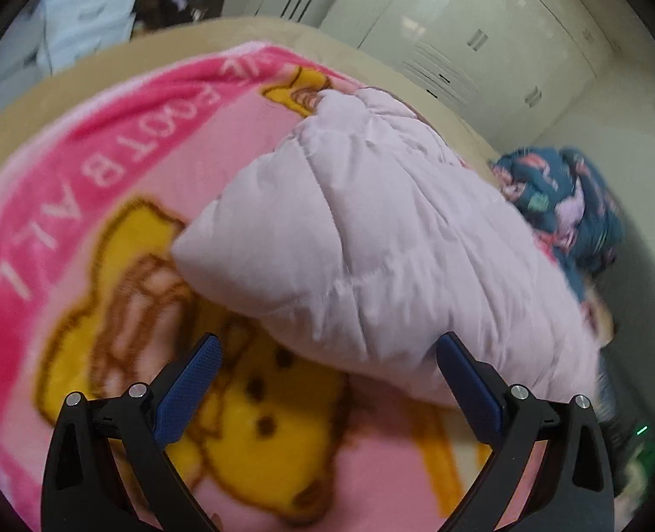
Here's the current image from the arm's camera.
Does pixel [376, 443] lie farther from the camera than pixel [276, 69]?
(a) Yes
(b) No
b
Of pixel [518, 413] and pixel [123, 311], which sits deeper in the scene?
(a) pixel [123, 311]
(b) pixel [518, 413]
a
Estimate how far from the lens pixel [419, 378] is.
(a) 3 centimetres
(b) 26 centimetres
(c) 12 centimetres
(d) 6 centimetres
c
